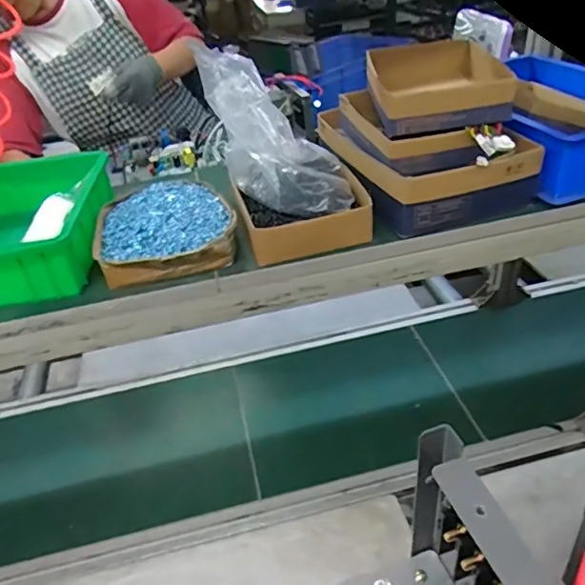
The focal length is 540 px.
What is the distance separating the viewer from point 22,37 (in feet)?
3.902

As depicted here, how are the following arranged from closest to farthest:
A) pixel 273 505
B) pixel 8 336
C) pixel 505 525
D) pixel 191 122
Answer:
pixel 505 525 → pixel 8 336 → pixel 273 505 → pixel 191 122

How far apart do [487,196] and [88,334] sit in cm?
45.9

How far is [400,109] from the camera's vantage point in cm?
56.7

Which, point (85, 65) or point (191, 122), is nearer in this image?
point (85, 65)

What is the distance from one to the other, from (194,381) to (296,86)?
0.661 meters

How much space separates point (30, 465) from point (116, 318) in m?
0.503

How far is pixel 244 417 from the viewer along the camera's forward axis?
3.101ft

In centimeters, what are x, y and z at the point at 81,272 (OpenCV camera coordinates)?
(-22.0, -2.1, 56.3)

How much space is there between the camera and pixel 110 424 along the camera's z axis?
986 mm

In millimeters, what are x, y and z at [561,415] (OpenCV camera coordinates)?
(434, 199, 872)

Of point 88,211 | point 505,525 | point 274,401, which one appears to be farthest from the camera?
point 274,401

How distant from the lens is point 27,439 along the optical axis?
3.129 feet

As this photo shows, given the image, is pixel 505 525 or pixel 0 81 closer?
pixel 505 525

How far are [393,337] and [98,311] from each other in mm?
648

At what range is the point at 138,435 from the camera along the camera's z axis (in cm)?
96.0

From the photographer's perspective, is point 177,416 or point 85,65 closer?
point 177,416

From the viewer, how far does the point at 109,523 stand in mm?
819

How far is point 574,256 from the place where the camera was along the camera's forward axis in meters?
1.175

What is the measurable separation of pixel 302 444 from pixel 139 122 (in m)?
0.888

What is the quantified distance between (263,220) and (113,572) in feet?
1.735

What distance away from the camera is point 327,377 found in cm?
99.5

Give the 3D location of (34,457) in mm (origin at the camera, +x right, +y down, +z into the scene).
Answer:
(-439, 282, 922)
